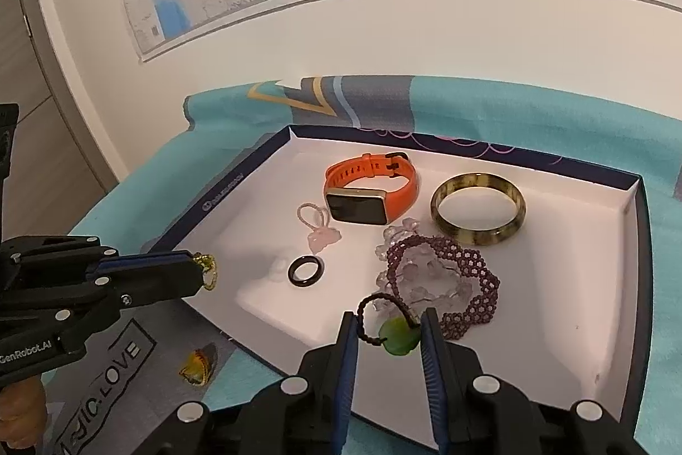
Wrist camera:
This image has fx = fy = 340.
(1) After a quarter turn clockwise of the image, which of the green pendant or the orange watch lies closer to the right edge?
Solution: the orange watch
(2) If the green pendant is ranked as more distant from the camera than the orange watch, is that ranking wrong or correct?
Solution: wrong
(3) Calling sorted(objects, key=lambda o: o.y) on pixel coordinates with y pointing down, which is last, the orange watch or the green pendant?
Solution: the green pendant
